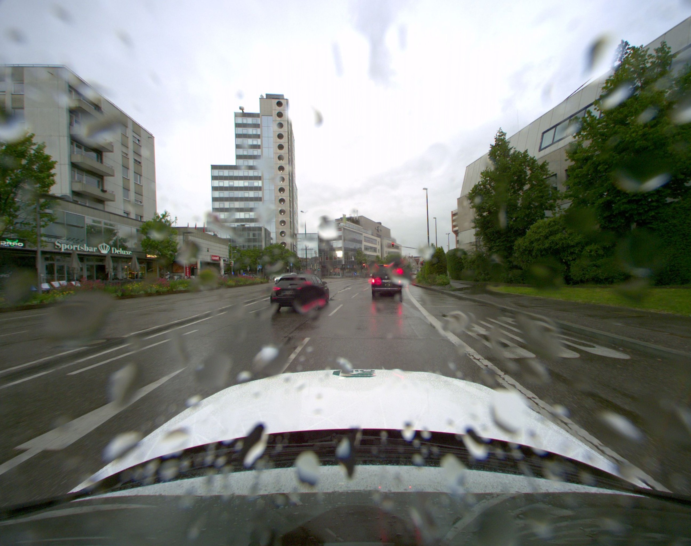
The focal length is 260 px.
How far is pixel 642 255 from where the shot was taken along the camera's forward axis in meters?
13.1

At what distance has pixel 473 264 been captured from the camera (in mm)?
27807

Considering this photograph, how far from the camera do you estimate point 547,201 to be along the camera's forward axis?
22.4m

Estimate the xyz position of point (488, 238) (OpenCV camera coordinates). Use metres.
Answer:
(12.74, -3.03, 23.84)

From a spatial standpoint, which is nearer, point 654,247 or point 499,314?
point 499,314

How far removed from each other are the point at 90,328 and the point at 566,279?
78.9 ft

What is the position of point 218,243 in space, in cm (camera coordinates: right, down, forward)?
(-2370, -497, 4641)

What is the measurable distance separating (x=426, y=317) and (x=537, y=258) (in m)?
14.7

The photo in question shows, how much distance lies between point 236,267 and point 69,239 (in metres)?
54.4

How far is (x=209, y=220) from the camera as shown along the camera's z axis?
4554 cm

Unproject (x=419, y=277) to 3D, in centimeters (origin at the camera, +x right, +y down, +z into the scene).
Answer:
(833, 74, 3133)

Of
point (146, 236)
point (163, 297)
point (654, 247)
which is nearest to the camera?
point (654, 247)

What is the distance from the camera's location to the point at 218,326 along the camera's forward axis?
742 cm

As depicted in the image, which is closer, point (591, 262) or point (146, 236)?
point (591, 262)

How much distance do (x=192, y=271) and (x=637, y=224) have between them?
4979cm

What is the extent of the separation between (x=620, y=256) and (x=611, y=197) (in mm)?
3412

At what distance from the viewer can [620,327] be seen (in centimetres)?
610

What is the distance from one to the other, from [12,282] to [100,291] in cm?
1132

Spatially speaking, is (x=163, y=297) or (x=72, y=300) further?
(x=163, y=297)

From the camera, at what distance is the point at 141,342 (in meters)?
5.71

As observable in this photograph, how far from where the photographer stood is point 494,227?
2254 cm

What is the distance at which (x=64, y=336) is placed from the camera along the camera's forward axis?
6.38 meters

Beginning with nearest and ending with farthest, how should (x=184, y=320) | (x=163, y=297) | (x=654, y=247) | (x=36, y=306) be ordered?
(x=184, y=320) < (x=36, y=306) < (x=654, y=247) < (x=163, y=297)
